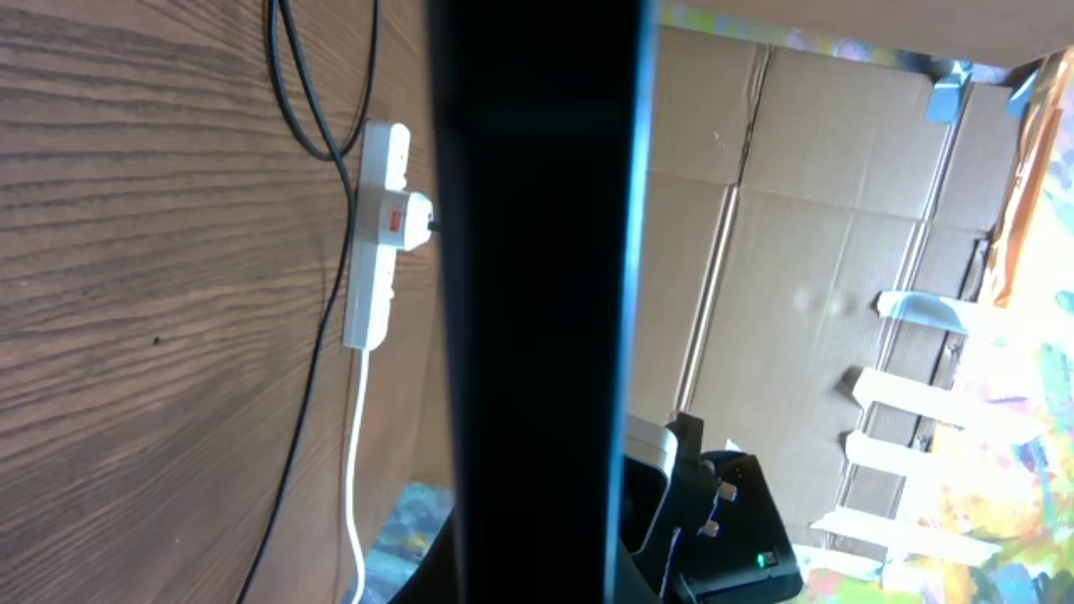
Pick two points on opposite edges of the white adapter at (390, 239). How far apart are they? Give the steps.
Actual span ≈ 20.2 cm
Edges: (381, 341), (402, 124)
Span in the image = √((402 - 381)² + (341 - 124)²) = 218 px
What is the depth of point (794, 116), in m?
0.829
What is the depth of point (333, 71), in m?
0.383
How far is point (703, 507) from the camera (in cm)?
18.5
